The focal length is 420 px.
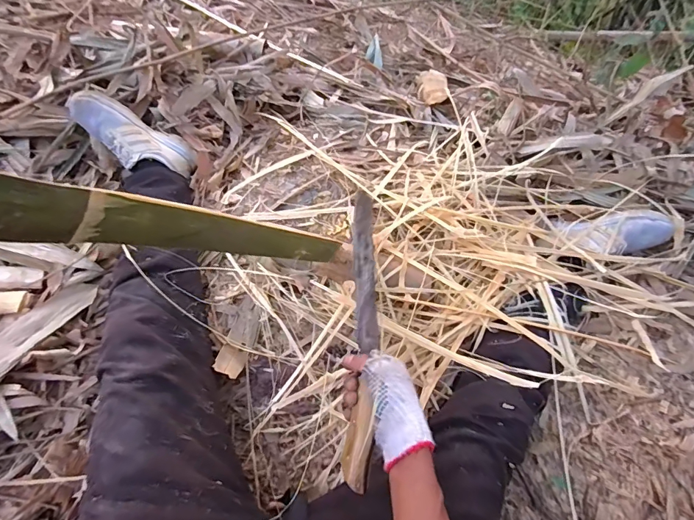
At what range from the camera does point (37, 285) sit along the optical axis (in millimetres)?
704

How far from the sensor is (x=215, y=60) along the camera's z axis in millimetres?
1047

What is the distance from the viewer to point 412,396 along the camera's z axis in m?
0.474

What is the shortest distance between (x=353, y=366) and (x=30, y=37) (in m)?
1.198

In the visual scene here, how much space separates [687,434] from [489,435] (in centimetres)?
36.0

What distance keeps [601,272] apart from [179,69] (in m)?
0.978

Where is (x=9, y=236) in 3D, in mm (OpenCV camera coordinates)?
(-201, -14, 249)

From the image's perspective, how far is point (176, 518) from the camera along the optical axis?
45.7 cm

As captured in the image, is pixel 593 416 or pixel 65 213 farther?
pixel 593 416

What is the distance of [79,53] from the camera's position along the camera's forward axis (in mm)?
1021

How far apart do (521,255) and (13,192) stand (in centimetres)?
71.2

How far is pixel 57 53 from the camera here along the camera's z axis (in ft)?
3.240

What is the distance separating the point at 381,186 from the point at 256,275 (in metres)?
0.296

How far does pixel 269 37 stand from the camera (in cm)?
129.3

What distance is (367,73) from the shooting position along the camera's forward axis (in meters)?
1.104

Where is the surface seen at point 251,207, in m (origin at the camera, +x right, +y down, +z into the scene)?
(-0.182, -0.100, 0.797)

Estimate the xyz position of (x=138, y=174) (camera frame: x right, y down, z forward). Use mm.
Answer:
(-407, -167, 818)

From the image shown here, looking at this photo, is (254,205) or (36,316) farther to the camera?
(254,205)

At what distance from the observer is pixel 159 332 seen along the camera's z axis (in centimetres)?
59.5

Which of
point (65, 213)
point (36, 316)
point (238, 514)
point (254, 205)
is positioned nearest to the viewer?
point (65, 213)

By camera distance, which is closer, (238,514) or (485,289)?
(238,514)

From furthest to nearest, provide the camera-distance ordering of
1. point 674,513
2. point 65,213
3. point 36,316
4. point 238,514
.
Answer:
1. point 36,316
2. point 674,513
3. point 238,514
4. point 65,213

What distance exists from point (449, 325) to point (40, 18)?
1.376 meters
